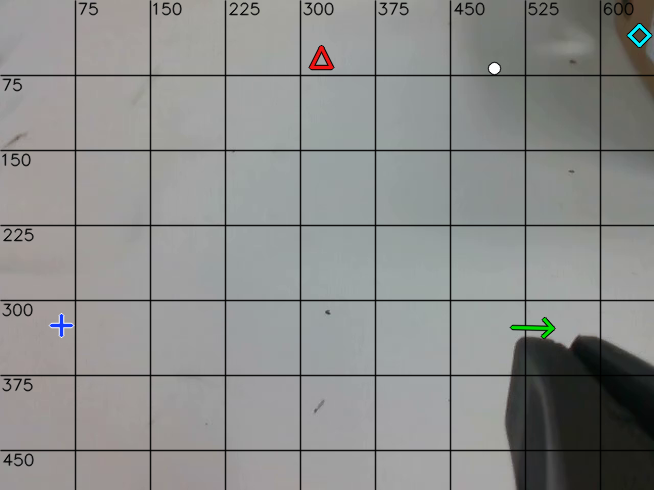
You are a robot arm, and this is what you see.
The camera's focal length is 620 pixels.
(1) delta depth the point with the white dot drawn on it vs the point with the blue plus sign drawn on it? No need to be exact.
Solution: around 14 centimeters
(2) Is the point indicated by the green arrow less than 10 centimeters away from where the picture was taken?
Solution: no
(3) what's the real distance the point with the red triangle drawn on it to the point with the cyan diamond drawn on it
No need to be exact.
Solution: around 23 centimeters
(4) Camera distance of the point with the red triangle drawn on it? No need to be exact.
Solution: around 49 centimeters
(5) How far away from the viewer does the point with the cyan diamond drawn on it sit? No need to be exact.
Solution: around 42 centimeters
